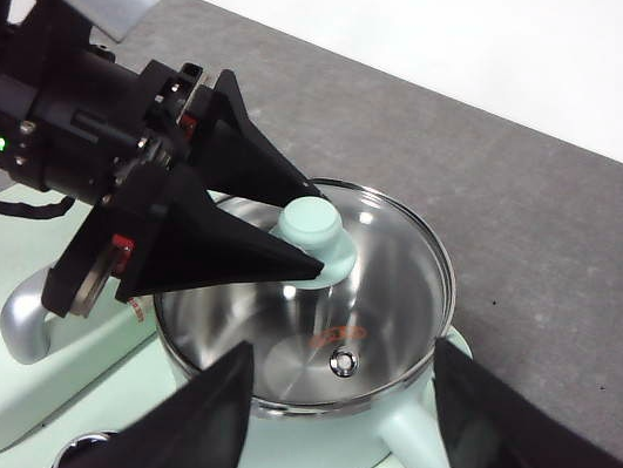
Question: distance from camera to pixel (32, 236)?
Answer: About 37.9 cm.

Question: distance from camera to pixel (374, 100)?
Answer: About 70.5 cm.

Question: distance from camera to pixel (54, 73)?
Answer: About 20.9 cm.

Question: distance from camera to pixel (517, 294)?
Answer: About 46.3 cm.

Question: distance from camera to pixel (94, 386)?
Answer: About 33.2 cm.

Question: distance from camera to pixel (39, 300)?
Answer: About 29.7 cm.

